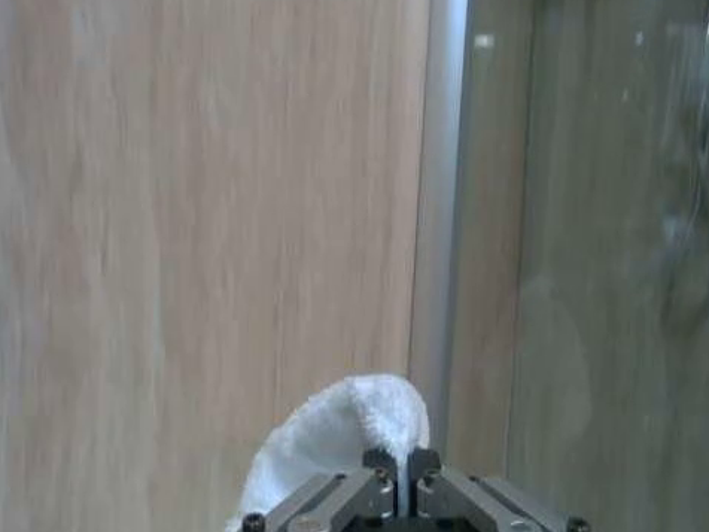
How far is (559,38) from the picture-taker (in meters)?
0.51

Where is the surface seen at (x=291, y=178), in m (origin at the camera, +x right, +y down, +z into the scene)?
(-0.040, -0.041, 0.312)

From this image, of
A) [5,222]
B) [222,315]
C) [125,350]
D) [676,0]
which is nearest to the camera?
[5,222]

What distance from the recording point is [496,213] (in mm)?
536

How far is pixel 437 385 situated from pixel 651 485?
0.748 feet

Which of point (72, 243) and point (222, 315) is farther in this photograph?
point (222, 315)

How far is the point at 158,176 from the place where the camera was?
226 mm

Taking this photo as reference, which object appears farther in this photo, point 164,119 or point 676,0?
point 676,0

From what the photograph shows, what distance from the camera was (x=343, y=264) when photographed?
37.9cm

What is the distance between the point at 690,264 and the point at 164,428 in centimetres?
47.2

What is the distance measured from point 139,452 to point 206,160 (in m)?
0.11

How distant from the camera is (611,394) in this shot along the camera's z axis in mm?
485

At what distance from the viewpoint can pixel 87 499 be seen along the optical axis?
0.21m

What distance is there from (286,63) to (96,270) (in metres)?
0.15

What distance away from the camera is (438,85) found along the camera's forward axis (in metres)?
0.52

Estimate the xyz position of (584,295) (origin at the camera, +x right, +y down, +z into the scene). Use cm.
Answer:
(24.0, 2.3, 49.6)

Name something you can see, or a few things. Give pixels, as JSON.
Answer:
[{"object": "towel", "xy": [337, 440]}]

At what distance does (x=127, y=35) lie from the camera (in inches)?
8.17
